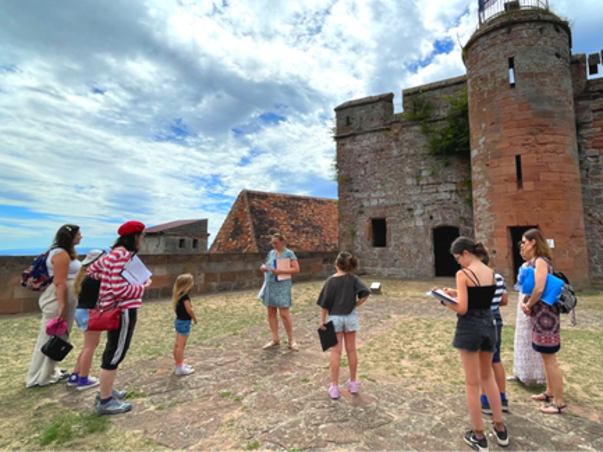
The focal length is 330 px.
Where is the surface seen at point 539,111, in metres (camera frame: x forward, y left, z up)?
(8.88, -7.22, 3.46)

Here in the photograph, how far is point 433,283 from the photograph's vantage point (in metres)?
12.1

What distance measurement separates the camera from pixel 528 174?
348 inches

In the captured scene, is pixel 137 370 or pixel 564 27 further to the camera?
pixel 564 27

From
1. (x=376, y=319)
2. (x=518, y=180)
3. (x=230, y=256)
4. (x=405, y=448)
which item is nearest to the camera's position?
(x=405, y=448)

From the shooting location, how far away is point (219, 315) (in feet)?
25.1

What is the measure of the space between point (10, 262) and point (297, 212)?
14.9 m

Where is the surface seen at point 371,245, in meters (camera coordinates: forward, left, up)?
(14.96, -3.33, -0.92)

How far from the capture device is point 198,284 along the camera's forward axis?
11.0m

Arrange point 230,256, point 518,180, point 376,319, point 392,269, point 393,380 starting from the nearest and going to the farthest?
point 393,380 → point 376,319 → point 518,180 → point 230,256 → point 392,269

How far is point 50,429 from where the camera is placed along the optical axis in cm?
296

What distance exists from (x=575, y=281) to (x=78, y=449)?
1122cm

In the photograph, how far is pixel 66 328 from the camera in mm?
3778

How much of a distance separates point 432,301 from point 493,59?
8.07m

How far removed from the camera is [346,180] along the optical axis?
620 inches

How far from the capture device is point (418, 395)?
10.2ft

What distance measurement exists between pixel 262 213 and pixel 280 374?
16778 mm

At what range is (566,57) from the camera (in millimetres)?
9263

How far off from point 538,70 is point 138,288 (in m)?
11.8

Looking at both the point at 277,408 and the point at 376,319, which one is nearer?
the point at 277,408

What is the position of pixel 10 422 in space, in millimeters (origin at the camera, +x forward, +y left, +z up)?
(3219, 2327, -1622)

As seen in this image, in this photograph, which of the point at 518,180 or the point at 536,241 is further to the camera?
the point at 518,180

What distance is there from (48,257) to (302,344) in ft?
10.6
